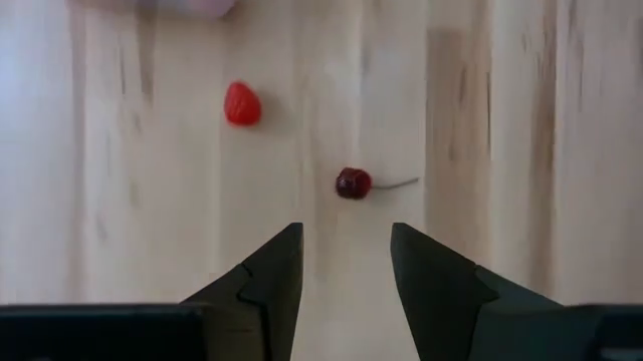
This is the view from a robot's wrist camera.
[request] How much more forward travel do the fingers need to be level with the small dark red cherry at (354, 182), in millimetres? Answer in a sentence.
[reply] The gripper's remaining advance to be level with the small dark red cherry at (354, 182) is 87 millimetres.
